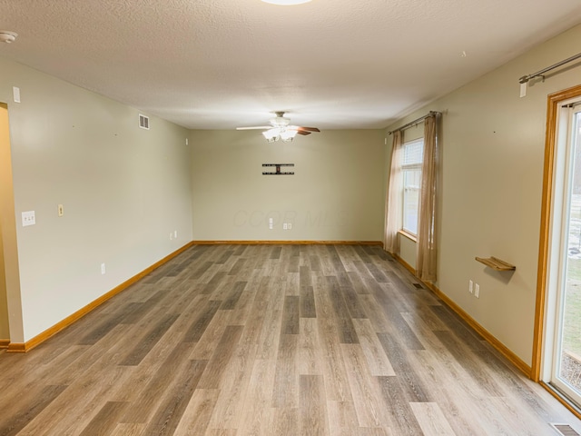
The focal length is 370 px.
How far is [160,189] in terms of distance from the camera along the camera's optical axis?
627cm

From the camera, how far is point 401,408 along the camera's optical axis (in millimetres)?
2393

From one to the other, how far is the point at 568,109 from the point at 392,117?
3.95 metres

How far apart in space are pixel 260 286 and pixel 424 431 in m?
3.14

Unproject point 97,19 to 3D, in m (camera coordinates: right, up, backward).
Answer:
(-1.16, 1.19, -2.21)

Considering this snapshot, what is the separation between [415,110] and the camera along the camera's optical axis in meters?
5.61

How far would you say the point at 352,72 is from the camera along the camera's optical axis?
3393mm

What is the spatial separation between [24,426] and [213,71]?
9.74 ft

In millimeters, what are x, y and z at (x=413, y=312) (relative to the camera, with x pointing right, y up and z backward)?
(1371, -1047, -4105)

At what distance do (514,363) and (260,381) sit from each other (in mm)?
2018

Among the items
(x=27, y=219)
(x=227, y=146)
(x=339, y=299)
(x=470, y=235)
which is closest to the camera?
(x=27, y=219)

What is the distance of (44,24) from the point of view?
2291 mm

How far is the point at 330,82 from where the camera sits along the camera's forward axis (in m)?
3.75

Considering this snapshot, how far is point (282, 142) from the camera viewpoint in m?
7.90

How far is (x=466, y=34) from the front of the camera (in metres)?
2.48

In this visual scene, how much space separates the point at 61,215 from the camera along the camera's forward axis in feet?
12.0

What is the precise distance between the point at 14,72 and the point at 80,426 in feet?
9.17

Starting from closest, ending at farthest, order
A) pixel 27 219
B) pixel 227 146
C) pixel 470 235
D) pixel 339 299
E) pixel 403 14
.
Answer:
1. pixel 403 14
2. pixel 27 219
3. pixel 470 235
4. pixel 339 299
5. pixel 227 146

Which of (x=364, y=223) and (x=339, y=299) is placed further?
(x=364, y=223)

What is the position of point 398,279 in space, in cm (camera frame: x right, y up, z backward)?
(158, -90, -541)

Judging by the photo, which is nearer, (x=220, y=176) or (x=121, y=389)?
(x=121, y=389)

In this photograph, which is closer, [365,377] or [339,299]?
[365,377]

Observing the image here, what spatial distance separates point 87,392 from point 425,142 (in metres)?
4.41
